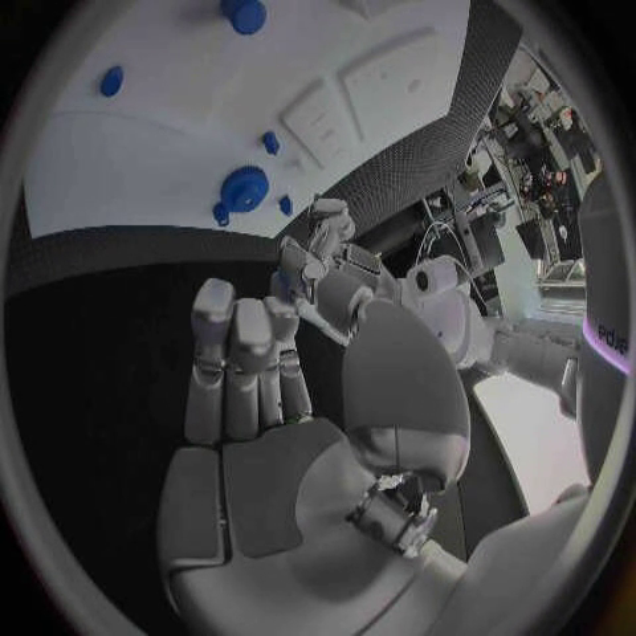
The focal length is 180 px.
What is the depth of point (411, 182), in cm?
38.9
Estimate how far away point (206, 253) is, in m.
0.293
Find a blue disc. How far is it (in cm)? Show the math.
Pixel: (244, 190)
Edge pixels: (244, 167), (244, 212)
Apparent span = 212 - 167 = 45 px
True span: about 4.7 cm
Distance from the camera = focal length * true span / apparent span = 180 * 4.7 / 45 = 18.8 cm
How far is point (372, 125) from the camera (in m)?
0.175
